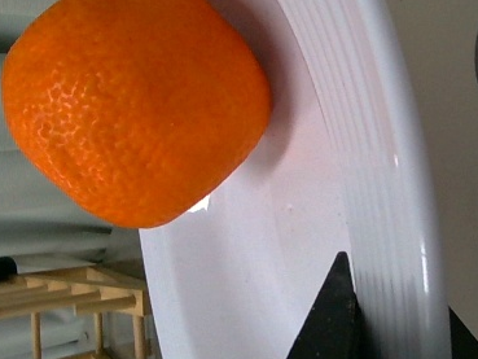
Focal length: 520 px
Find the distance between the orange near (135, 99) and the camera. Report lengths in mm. That's 123 mm.
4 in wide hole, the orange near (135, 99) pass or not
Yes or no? yes
